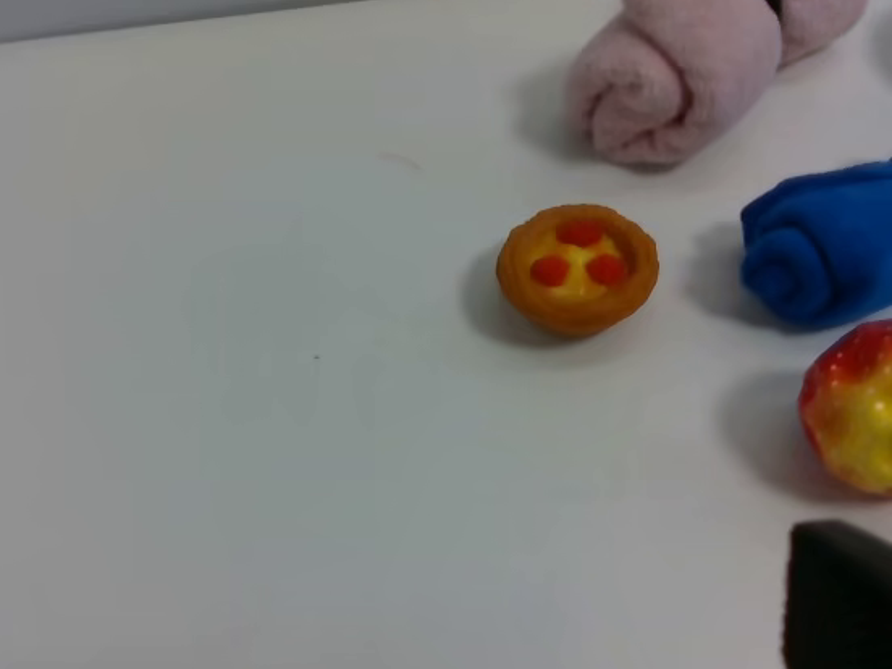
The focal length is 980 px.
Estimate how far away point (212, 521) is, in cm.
42.4
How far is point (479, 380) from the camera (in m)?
0.461
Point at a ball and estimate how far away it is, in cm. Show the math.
Location: (852, 408)
Opposite edges: (845, 336), (845, 483)
Size in the image = 483 − 336 = 147 px
True size ≈ 5.8 cm
Depth = focal length × true size / size in the image = 980 × 5.8 / 147 = 38.7 cm
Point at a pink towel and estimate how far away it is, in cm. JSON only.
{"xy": [700, 50], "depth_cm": 47.6}
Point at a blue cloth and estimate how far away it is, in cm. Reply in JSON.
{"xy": [821, 244], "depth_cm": 42.4}
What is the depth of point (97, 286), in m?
0.518
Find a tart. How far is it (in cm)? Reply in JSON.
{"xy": [579, 265], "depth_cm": 45.8}
